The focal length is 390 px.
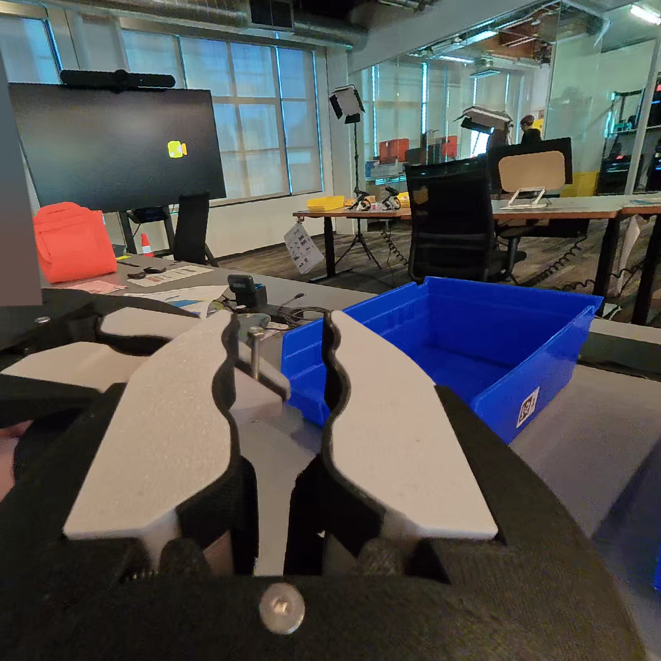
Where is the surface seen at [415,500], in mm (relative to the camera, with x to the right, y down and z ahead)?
(14, 30, 69)

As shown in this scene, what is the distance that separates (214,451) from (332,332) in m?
0.055

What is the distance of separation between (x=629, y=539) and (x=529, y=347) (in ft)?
0.842

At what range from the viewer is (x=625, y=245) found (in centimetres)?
261.0

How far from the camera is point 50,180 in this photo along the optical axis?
2846 millimetres

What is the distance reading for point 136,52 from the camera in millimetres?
4351

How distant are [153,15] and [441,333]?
16.234 ft

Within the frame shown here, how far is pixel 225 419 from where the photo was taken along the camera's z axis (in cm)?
8.0

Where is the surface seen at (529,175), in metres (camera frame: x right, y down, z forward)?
(1.154, -0.909, 2.524)

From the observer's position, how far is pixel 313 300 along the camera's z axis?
0.961 m

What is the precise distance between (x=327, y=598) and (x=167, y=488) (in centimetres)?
3.3

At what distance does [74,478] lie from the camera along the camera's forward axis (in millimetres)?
64

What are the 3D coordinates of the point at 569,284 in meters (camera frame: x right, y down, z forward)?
(1.774, -0.332, 3.238)

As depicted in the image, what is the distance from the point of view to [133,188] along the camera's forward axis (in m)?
3.272

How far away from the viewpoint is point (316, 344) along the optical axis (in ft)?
1.483

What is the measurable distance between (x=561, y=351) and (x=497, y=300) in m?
0.142

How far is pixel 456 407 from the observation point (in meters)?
0.091
